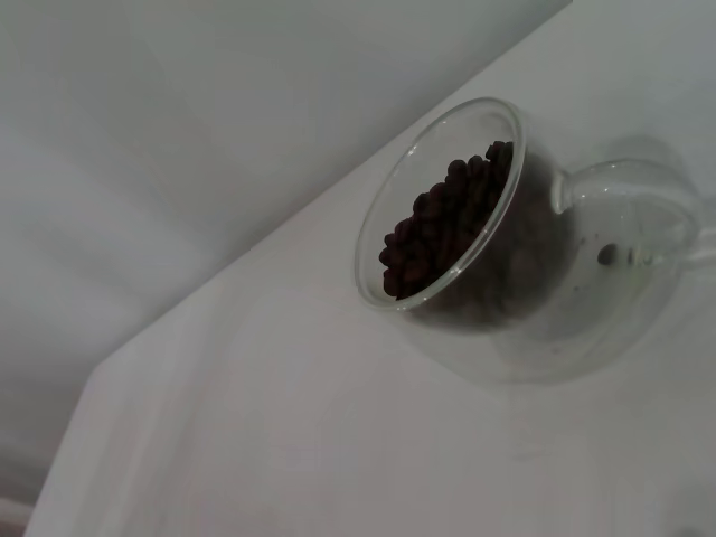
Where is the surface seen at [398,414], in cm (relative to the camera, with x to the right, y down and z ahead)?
(1.7, 7.2, 33.8)

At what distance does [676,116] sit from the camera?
0.913ft

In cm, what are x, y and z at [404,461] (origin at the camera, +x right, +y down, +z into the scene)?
(1.8, 9.0, 31.9)

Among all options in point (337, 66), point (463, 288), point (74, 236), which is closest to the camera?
point (463, 288)

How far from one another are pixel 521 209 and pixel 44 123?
451mm

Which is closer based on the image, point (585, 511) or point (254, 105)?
point (585, 511)

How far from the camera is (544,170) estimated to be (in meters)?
0.219

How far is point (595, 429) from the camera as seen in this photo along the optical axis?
241 mm

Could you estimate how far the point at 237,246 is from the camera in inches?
25.21

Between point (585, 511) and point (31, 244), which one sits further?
point (31, 244)

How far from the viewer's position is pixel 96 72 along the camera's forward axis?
1.590ft

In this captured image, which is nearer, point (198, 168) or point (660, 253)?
point (660, 253)

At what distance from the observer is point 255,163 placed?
54.4 cm

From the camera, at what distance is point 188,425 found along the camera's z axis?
1.843 ft

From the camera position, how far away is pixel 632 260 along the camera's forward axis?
257 millimetres

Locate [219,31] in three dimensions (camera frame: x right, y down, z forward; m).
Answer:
(-0.095, -0.155, 0.445)

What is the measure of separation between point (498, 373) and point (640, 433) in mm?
75

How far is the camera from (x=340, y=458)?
362 mm

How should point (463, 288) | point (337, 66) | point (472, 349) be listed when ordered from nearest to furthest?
1. point (463, 288)
2. point (472, 349)
3. point (337, 66)

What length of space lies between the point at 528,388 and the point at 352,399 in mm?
128

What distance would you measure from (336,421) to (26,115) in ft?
1.153

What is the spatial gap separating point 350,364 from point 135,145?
0.275m

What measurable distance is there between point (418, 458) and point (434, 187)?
0.421ft
